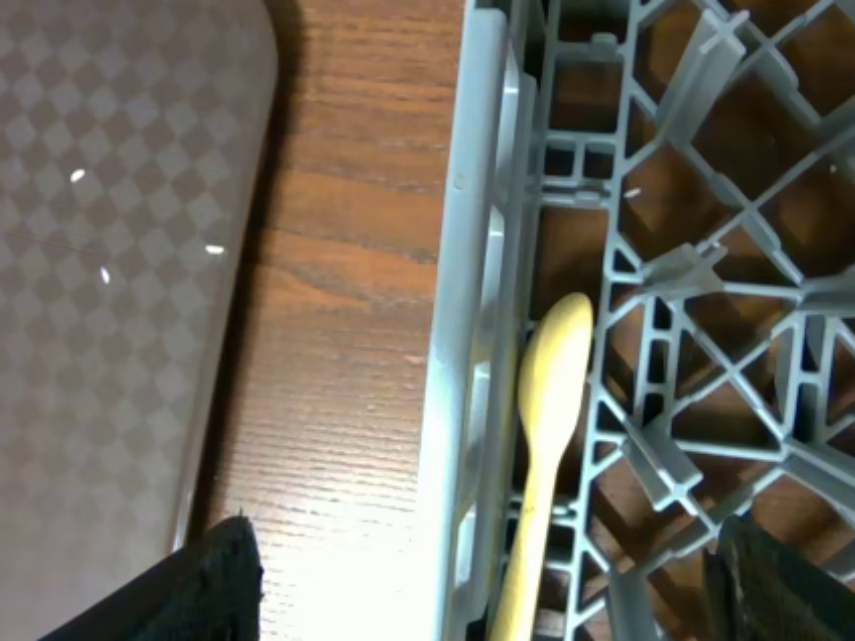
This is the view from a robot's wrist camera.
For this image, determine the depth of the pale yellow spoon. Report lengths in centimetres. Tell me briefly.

Maybe 21.1 centimetres.

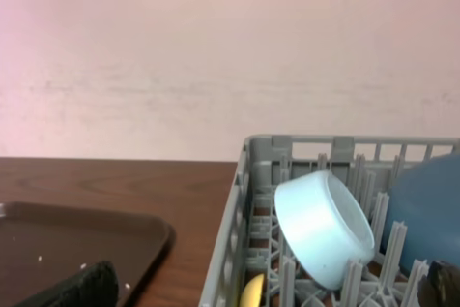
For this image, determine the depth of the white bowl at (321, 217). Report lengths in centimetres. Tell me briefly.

Maybe 26.6 centimetres.

